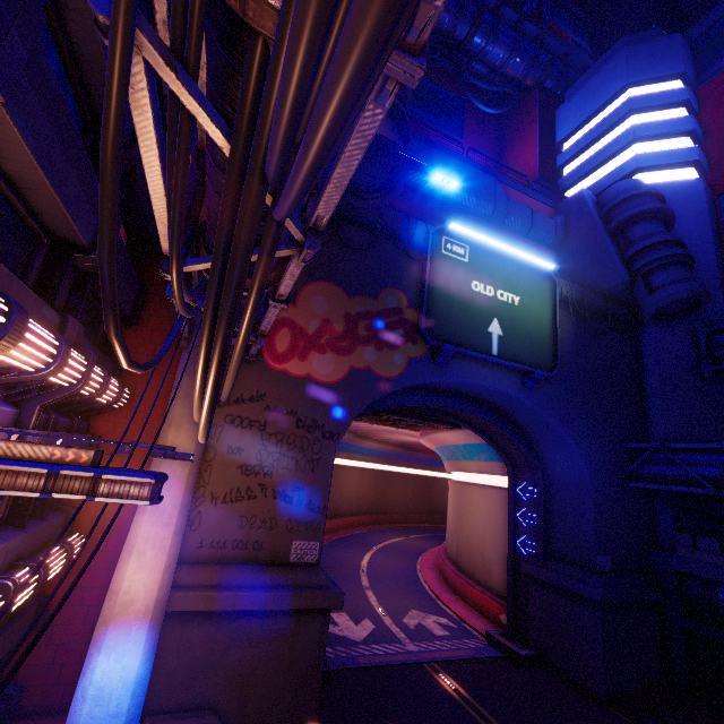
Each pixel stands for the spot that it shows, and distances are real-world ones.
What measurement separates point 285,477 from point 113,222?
35.0 feet

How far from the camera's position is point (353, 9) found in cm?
95

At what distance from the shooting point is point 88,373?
8.26 meters

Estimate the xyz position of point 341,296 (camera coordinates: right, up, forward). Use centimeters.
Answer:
(-83, 258, 1438)

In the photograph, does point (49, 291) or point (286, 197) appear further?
point (49, 291)

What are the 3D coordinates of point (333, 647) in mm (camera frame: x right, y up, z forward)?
(-1306, -12933, 16391)

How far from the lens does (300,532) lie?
472 inches

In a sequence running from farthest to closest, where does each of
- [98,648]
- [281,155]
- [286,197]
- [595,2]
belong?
[595,2] > [98,648] > [286,197] > [281,155]

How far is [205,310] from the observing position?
14.0 feet

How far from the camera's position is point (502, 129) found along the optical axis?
36906mm

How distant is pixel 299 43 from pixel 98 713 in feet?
32.6

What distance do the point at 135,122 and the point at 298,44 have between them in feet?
10.5

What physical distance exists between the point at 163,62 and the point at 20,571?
10.5 meters

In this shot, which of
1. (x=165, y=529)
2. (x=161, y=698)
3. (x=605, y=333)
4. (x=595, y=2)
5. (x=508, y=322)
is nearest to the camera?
(x=165, y=529)

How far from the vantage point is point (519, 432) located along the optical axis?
65.0 feet

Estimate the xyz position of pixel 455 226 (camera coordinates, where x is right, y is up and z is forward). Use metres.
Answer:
(4.12, 5.97, 15.99)

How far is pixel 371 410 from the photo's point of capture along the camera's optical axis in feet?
54.7

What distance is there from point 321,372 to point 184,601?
25.6ft

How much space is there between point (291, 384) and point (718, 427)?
71.4ft

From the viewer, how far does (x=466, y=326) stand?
15.7 metres

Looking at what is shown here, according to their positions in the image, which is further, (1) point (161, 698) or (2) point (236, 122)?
(1) point (161, 698)

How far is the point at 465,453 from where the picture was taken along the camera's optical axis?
2686 centimetres

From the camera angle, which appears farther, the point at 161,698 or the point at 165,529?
the point at 161,698
